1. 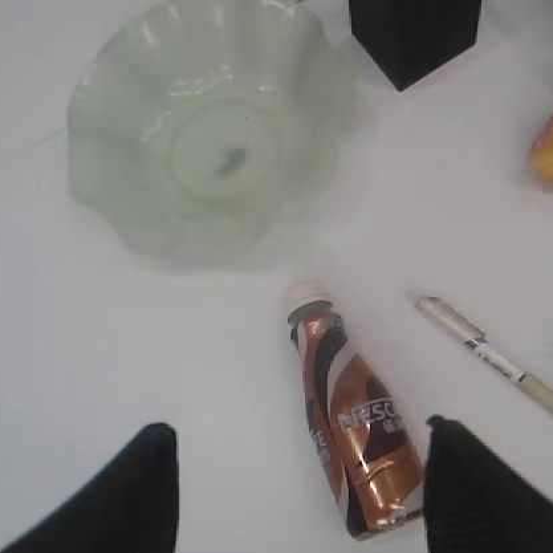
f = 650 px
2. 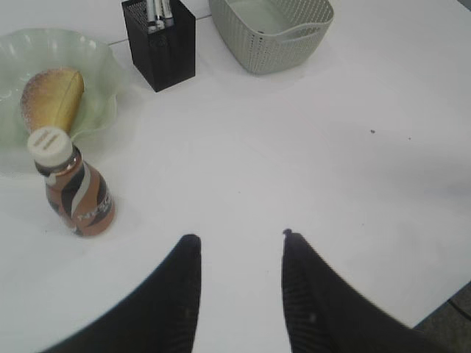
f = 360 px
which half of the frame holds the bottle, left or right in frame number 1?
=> right
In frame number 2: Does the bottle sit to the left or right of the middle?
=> left
